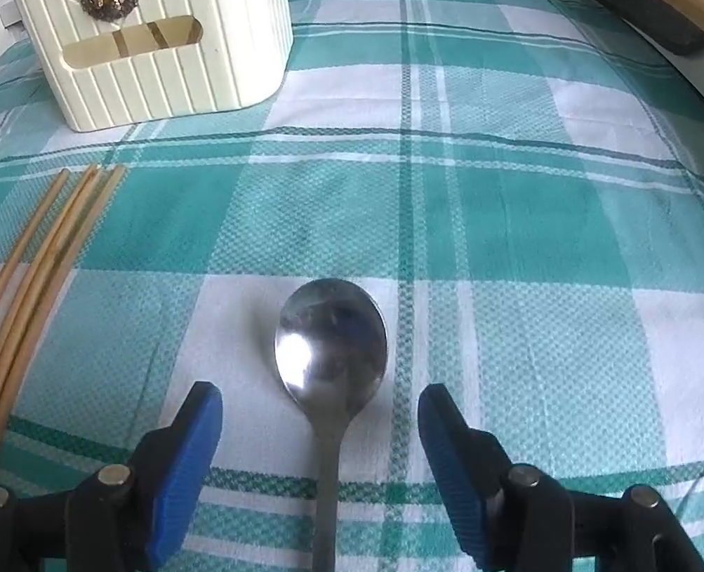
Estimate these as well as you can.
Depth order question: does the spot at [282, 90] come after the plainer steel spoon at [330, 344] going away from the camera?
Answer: Yes.
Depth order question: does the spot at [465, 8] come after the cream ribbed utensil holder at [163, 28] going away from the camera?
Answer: Yes.
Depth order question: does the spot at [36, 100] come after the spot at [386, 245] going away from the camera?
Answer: Yes.
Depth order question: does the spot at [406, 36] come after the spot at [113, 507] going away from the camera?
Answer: Yes.
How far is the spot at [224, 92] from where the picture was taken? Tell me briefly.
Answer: Roughly 9.0 inches from the viewpoint.
